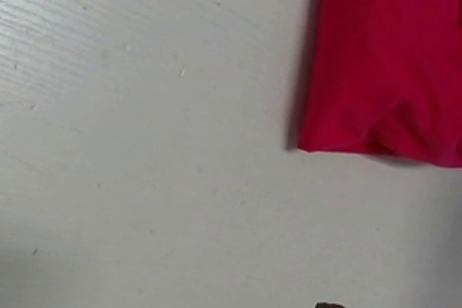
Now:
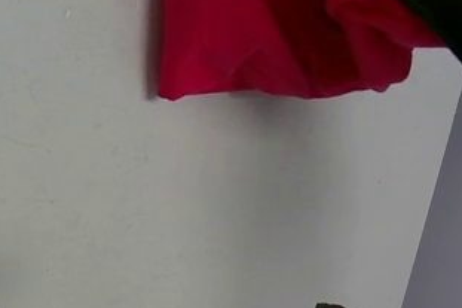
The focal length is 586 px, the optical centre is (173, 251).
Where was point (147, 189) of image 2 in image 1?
[241, 232]
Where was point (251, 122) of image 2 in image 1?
[352, 182]
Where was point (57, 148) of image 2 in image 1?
[161, 184]
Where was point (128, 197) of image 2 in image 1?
[222, 236]
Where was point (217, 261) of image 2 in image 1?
out of view
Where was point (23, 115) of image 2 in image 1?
[135, 153]
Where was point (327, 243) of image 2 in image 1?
out of view
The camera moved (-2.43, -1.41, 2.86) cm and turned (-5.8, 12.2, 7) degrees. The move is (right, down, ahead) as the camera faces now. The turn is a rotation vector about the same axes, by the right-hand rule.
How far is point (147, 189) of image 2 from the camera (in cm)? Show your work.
In image 1: (241, 232)
Lens distortion: small
Without the rotation = (241, 232) rotated by (5.8, -12.2, -7) degrees = (109, 172)
Shift in x = 109 - 147 = -38 px
Pixels from centre = 109 - 173 = -64 px
Depth = (focal length · move right - pixels from centre · move ahead) / shift = (586 · (-2.43) - (-64) · 2.86) / (-38) = (-1423.98 - (-183.04)) / (-38) = -1240.94 / (-38) = 32.7 cm
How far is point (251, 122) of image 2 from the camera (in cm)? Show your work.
In image 1: (352, 182)
Lens distortion: small
Without the rotation = (352, 182) rotated by (5.8, -12.2, -7) degrees = (211, 111)
Shift in x = 211 - 251 = -40 px
Pixels from centre = 211 - 173 = 38 px
Depth = (focal length · move right - pixels from centre · move ahead) / shift = (586 · (-2.43) - 38 · 2.86) / (-40) = (-1423.98 - 108.68) / (-40) = -1532.66 / (-40) = 38.3 cm
